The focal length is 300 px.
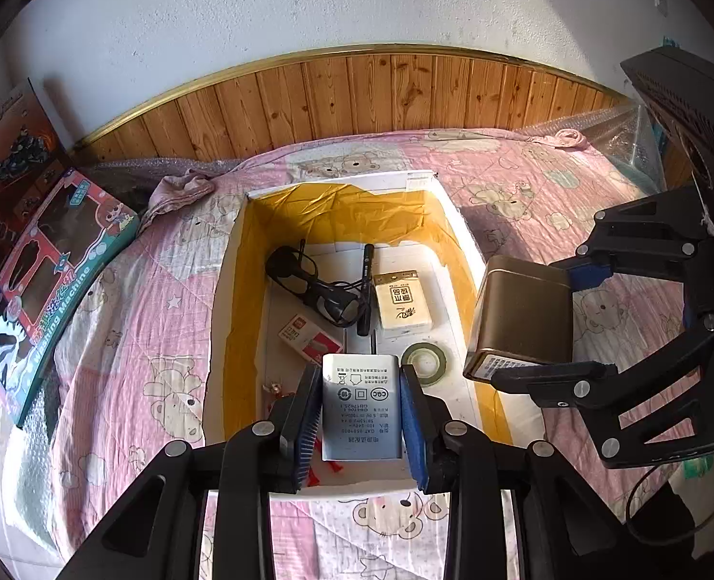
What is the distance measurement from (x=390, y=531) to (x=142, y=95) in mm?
839

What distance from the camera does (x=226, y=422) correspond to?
0.203 meters

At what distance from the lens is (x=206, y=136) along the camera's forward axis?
535 millimetres

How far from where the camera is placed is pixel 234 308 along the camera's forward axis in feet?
0.870

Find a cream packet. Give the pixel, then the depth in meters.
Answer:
[401,301], 0.327 meters

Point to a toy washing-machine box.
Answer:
(46, 277)

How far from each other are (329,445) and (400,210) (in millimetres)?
314

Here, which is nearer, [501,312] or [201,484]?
[201,484]

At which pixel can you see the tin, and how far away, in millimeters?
[523,320], 114 millimeters

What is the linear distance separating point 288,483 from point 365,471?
21.7 centimetres

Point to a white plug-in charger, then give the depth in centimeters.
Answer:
(360, 408), 10.4 centimeters

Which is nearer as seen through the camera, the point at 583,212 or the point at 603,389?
the point at 603,389

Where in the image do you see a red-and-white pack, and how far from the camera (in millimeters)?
(308,338), 318 millimeters

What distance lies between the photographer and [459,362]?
30.4 centimetres

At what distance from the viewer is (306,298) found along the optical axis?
35.8 centimetres

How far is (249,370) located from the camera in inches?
10.75

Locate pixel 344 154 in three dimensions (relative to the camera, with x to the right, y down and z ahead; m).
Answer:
(-0.028, -0.291, 0.587)

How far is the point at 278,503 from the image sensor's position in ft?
0.738

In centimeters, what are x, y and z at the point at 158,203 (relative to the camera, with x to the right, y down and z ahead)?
(-37.9, -16.8, 45.3)

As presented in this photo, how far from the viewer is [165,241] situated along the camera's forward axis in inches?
18.44

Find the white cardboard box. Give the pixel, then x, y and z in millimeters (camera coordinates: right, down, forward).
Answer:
(451, 212), at (96, -78, 281)

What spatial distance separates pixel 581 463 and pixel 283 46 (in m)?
0.805

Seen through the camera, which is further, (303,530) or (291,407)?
(303,530)
